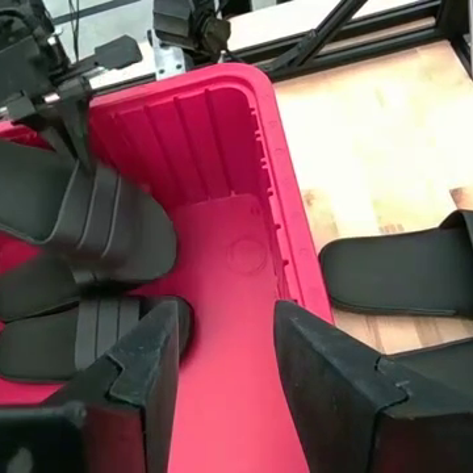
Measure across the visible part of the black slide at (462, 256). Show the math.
True size ≈ 11.0 cm
Edges: (458, 315), (466, 210)
Size in the image = √((466 − 458)² + (315 − 210)²) = 105 px
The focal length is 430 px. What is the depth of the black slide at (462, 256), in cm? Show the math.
Depth = focal length × true size / size in the image = 430 × 11.0 / 105 = 45.0 cm
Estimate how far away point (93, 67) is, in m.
0.370
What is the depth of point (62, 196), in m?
0.430
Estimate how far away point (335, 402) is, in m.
0.072
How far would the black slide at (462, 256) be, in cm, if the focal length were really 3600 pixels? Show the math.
Depth = focal length × true size / size in the image = 3600 × 11.0 / 105 = 377.1 cm
